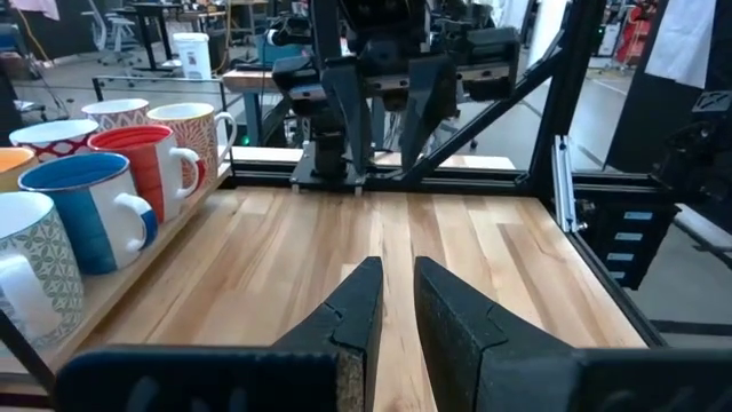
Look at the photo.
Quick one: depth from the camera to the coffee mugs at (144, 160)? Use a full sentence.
The camera is separated from the coffee mugs at (144, 160) by 0.405m.

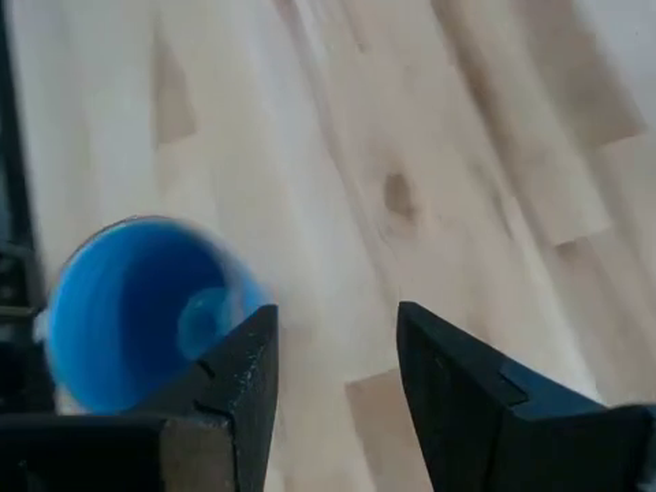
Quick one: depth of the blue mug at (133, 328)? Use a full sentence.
The camera is separated from the blue mug at (133, 328) by 0.227m.

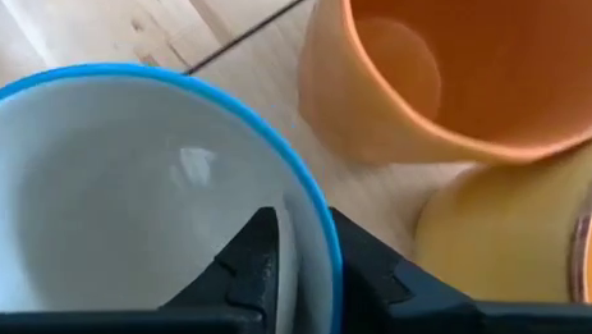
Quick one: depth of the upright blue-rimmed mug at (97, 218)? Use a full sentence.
The camera is separated from the upright blue-rimmed mug at (97, 218) by 0.107m.

